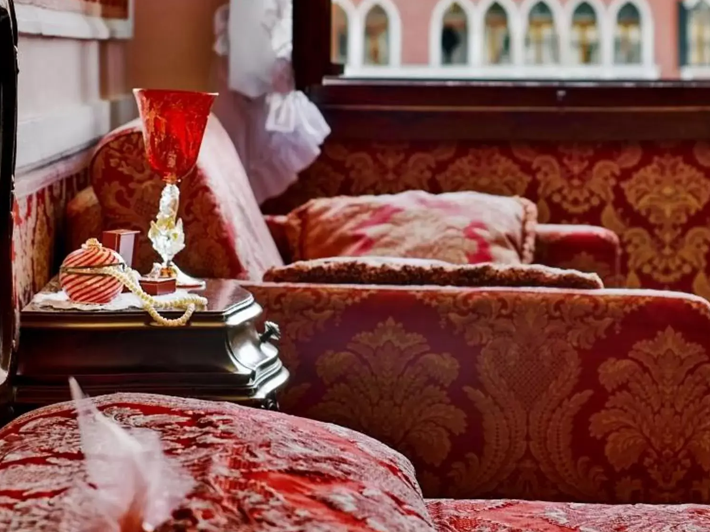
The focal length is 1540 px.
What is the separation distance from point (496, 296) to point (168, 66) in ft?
5.65

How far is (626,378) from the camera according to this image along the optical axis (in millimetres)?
2493

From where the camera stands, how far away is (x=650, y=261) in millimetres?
4006

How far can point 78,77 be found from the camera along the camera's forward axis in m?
3.20

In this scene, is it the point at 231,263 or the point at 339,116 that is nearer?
the point at 231,263

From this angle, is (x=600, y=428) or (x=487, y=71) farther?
(x=487, y=71)

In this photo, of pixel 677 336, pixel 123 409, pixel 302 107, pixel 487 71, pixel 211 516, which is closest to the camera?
pixel 211 516

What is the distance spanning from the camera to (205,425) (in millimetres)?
1332

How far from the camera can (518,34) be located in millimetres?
5656

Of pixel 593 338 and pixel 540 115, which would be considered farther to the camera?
pixel 540 115

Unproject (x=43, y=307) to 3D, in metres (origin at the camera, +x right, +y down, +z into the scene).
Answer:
(-0.43, 0.06, 2.14)

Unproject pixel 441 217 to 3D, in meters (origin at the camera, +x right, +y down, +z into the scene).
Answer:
(0.19, -0.10, 3.32)

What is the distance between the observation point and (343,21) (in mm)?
5465

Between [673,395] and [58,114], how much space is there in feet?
4.05

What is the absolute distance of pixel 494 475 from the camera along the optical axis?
8.26 ft

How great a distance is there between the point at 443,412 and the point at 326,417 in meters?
0.19

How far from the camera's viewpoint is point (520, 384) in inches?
98.7

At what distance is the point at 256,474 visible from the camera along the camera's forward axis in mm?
1208

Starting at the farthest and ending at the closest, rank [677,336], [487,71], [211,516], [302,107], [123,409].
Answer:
[487,71]
[302,107]
[677,336]
[123,409]
[211,516]

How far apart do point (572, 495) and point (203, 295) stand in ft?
2.31

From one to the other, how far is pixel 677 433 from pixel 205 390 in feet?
2.72

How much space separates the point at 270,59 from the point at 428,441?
1.55 metres

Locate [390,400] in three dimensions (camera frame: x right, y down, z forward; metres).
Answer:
(0.06, 0.22, 2.52)
